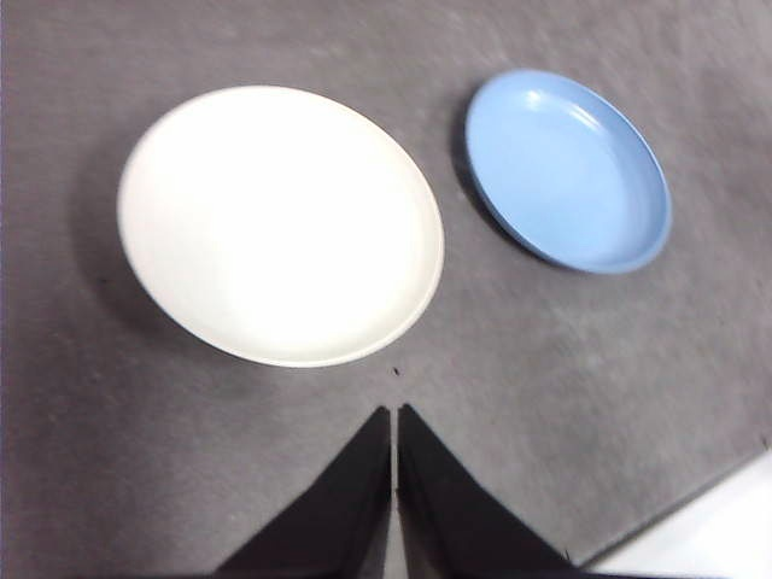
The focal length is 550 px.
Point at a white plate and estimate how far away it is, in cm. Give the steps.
Pixel: (279, 224)
Edge pixels: (131, 152), (430, 302)
Size in the image = sqrt((430 - 131)**2 + (302 - 152)**2) = 335 px
Actual size ~ 20.2 cm
Depth = focal length * actual size / size in the image = 550 * 20.2 / 335 = 33.2 cm
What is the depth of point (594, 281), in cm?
45.5
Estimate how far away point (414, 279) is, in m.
0.372
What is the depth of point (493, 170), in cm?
45.5
